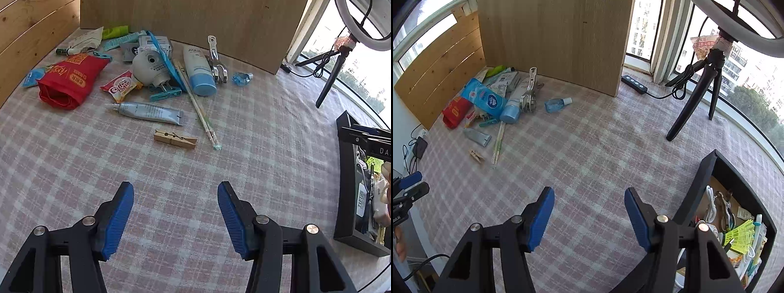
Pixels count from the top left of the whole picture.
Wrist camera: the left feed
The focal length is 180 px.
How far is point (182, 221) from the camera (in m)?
0.199
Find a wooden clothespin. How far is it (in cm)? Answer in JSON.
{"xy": [175, 138], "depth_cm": 24.0}
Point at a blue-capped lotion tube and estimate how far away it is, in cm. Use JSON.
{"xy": [199, 68], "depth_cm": 29.6}
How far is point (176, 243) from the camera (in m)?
0.184
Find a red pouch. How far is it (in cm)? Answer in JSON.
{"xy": [71, 79], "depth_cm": 24.3}
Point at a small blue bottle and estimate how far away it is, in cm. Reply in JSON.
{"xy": [241, 78], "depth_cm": 32.1}
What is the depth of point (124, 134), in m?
0.247
